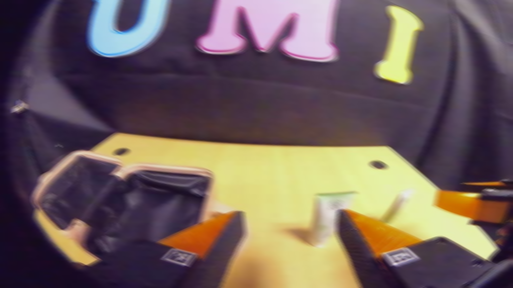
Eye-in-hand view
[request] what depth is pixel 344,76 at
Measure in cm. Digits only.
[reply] 38.4
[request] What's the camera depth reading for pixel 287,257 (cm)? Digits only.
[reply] 25.6
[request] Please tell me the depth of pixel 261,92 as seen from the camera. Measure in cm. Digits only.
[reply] 41.6
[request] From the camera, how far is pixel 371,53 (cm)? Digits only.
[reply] 34.0
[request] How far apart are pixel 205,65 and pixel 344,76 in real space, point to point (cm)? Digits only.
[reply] 32.1
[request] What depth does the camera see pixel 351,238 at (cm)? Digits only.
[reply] 9.5
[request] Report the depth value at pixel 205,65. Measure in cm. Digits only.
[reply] 37.4
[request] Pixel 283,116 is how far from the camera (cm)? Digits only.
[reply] 46.1
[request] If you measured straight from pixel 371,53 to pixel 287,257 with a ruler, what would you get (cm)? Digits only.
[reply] 51.4
